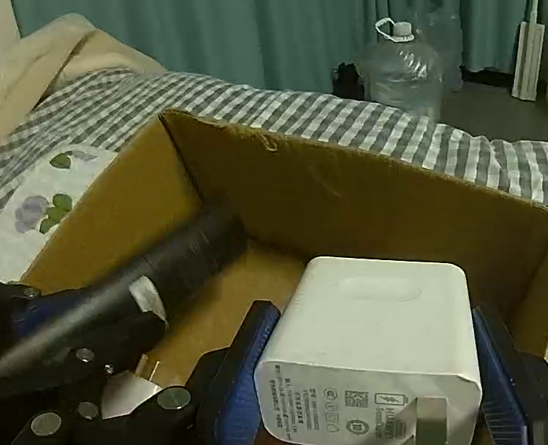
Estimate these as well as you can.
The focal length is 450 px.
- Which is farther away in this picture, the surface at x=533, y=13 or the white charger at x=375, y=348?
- The surface at x=533, y=13
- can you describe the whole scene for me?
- a gripper is holding a white charger over an open cardboard box, with a blurry dark cylinder-shaped thing to the left. the box sits by checkered and floral fabric. behind it there's a clear plastic jug on the floor and a greenish curtain.
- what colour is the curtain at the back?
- bluish green
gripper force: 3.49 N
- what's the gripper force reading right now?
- 3.49 N
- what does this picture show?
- a close-up of a gripper holding a power adapter above an open box, with patterned fabric around it.
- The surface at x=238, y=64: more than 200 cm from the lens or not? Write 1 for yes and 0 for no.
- 0
